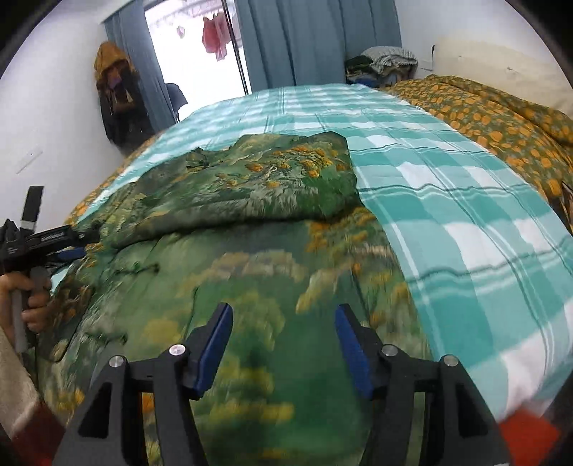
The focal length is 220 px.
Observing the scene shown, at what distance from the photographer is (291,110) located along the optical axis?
75.6cm

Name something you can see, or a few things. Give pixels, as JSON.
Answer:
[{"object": "orange-dotted sheet", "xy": [494, 111]}, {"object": "pillow", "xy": [501, 68]}]

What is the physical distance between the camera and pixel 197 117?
3.439 feet

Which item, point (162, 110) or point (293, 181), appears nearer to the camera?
point (293, 181)

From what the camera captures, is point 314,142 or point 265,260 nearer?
point 265,260

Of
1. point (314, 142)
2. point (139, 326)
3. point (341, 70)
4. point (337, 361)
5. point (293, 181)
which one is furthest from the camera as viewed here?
point (341, 70)

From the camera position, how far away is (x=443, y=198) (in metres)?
0.269

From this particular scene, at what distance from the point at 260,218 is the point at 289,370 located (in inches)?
6.61

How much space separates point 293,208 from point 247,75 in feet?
7.948

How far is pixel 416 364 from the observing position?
0.221 ft

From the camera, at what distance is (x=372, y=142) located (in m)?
0.446

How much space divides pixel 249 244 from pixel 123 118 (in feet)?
8.290

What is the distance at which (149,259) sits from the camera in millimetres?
229

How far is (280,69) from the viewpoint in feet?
5.440

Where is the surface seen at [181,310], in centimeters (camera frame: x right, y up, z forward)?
(-8.8, -5.5, 17.1)

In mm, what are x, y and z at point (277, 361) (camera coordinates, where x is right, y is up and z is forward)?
(-4, -77, 133)

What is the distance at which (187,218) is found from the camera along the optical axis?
0.257 m

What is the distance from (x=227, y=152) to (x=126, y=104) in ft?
7.163
